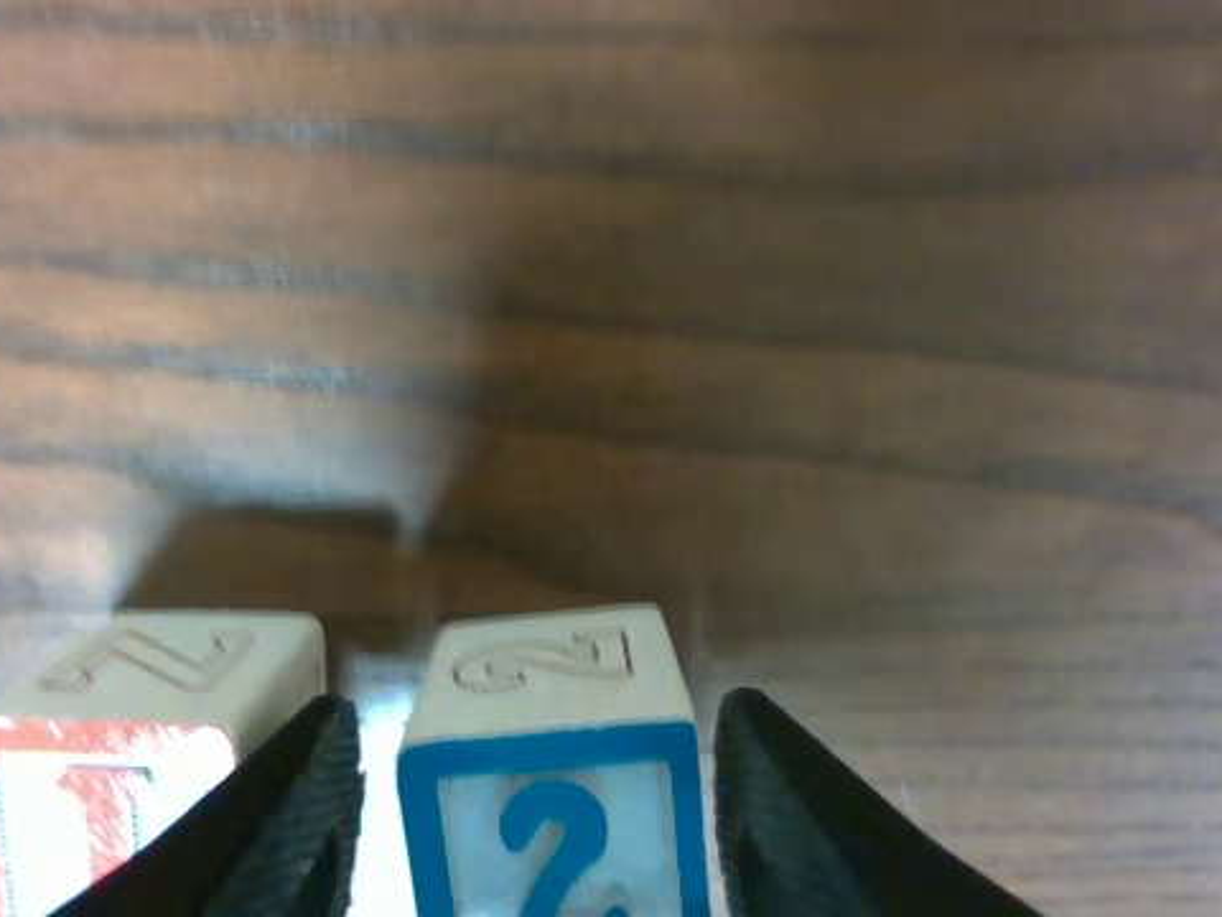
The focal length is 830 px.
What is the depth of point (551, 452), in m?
0.105
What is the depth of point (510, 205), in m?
0.100
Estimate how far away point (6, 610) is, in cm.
11.1
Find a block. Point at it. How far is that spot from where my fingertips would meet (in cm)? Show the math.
Where the fingertips would meet: at (525, 758), depth: about 9.5 cm
Block: at (548, 755), depth: about 7.8 cm
Forward = object depth - fingertip depth = 7.8 - 9.5 = -1.7 cm
Right of the fingertips: about 0.2 cm
Down from the fingertips: about -0.6 cm
Total distance = sqrt(forward^2 + right^2 + down^2) = sqrt((-1.7)^2 + 0.2^2 + (-0.6)^2) = 1.8 cm
